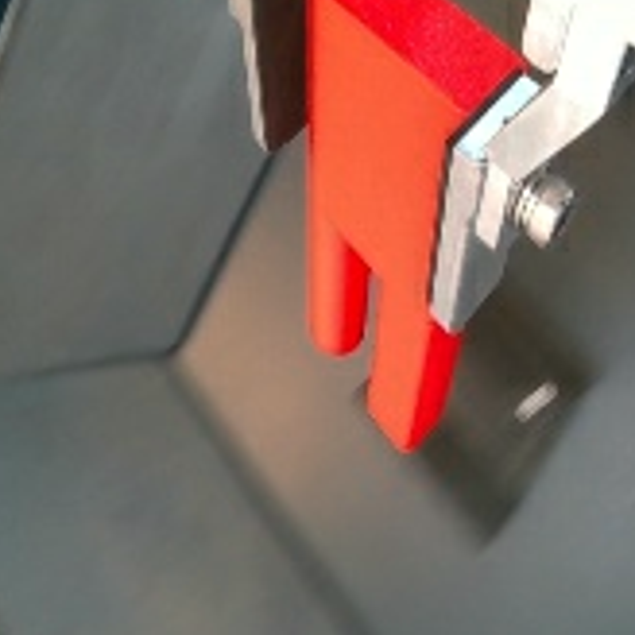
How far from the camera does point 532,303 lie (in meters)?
0.409

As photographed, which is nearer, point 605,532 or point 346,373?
point 605,532

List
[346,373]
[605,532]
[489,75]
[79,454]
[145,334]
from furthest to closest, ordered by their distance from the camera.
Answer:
[145,334] > [79,454] > [346,373] > [605,532] > [489,75]

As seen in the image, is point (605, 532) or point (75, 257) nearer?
point (605, 532)

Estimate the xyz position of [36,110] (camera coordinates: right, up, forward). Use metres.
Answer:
(-0.223, 0.124, 0.487)

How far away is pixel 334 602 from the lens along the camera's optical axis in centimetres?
47.5

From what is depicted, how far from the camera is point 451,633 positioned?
0.430 metres

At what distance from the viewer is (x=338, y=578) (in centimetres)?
47.7

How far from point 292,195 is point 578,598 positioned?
0.313m

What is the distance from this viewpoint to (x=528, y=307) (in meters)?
0.410

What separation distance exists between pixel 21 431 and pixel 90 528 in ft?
0.325

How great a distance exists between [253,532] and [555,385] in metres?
0.252

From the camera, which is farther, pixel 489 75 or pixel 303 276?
pixel 303 276

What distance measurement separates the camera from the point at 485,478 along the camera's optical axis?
1.332ft

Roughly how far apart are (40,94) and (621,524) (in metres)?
0.485

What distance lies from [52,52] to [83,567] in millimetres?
302

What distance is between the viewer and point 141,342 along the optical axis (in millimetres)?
559

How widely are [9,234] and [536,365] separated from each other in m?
0.429

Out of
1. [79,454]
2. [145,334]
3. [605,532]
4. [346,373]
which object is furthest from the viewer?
[145,334]

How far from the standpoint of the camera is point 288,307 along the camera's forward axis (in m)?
0.508

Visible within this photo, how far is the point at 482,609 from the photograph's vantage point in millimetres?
420

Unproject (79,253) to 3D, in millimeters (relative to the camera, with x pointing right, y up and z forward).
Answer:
(-205, 41, 528)

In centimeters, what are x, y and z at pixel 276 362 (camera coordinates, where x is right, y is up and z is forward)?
(-3.4, -2.8, 51.3)
